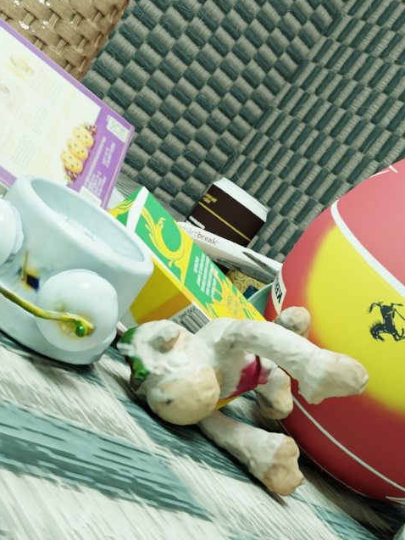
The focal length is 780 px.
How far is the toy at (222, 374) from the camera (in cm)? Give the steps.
Edges: (117, 343), (298, 464)
Real size ≈ 10.4 cm
Apparent size = √((298 - 117)² + (464 - 343)²) = 218 px
Depth = focal length × real size / apparent size = 780 × 10.4 / 218 = 37.2 cm
